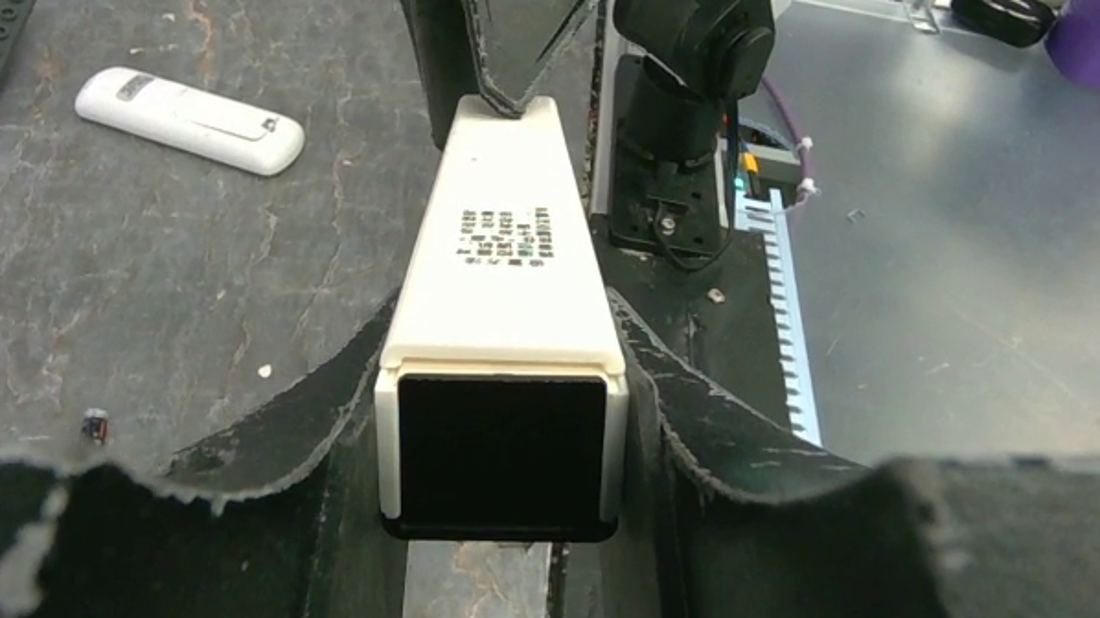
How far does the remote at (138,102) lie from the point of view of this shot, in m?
roughly 0.490 m

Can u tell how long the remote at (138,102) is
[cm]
roughly 14.3 cm

